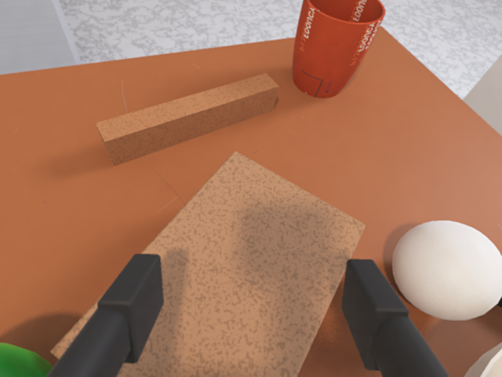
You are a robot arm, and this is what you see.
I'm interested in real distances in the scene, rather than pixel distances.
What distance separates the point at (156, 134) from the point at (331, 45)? About 11.8 centimetres
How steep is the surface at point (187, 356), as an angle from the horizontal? About 0°
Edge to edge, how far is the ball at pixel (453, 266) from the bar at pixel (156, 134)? About 11.5 centimetres
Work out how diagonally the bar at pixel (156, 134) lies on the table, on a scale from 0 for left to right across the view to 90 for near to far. About 32°
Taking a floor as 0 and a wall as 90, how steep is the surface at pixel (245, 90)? About 0°
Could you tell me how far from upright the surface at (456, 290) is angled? About 39°
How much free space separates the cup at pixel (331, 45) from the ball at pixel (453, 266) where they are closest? About 11.2 centimetres
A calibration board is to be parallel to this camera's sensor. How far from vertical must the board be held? About 55°
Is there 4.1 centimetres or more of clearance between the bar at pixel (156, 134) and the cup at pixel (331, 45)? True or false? False
